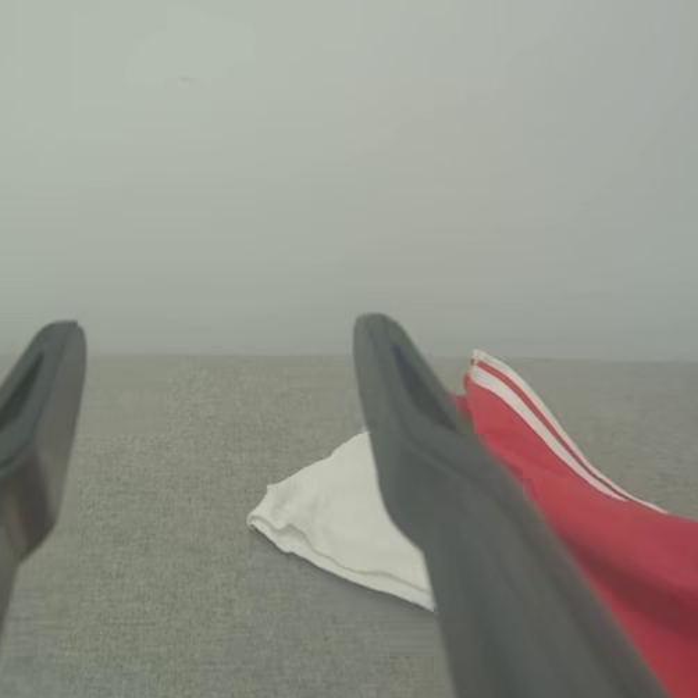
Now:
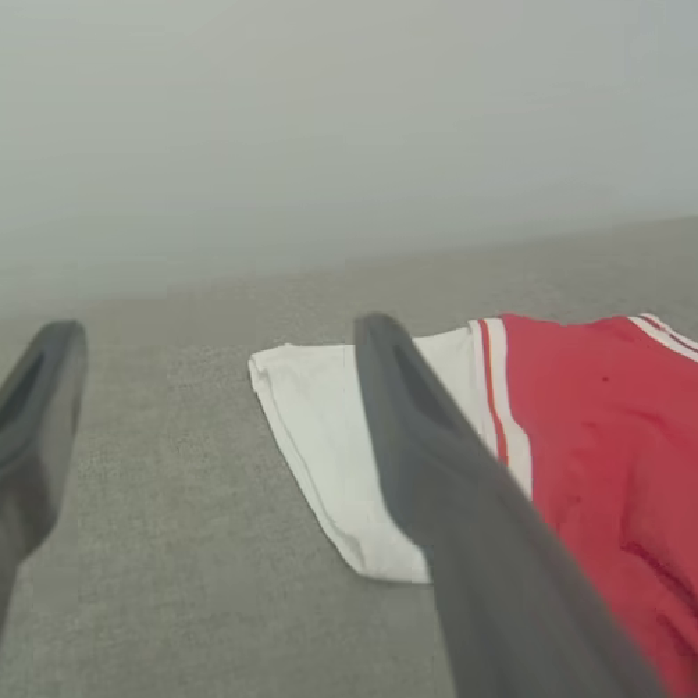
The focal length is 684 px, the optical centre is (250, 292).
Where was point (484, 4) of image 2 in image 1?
[645, 141]
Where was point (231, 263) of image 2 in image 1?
hidden
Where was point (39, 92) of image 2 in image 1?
[245, 178]
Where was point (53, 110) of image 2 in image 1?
[253, 194]
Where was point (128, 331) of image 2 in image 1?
[298, 371]
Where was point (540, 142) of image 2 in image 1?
[696, 275]
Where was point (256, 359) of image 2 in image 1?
hidden
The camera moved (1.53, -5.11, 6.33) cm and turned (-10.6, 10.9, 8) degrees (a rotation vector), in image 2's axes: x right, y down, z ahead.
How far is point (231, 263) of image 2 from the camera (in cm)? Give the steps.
Match in image 1: hidden, so can't triangulate
Depth ≈ 59.3 cm
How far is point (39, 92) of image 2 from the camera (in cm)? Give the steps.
Match in image 1: (245, 178)
Lens distortion: small
With the camera's turn undone = (245, 178) rotated by (10.6, -10.9, -8) degrees = (83, 49)
Shift in x = 83 − 39 = 44 px
Pixels from centre = 83 − 250 = -167 px
Depth = (focal length × move right − pixels from centre × move ahead) / shift = (684 × 1.53 − (-167) × 6.33) / 44 = (1046.52 − (-1057.11)) / 44 = 2103.63 / 44 = 47.8 cm
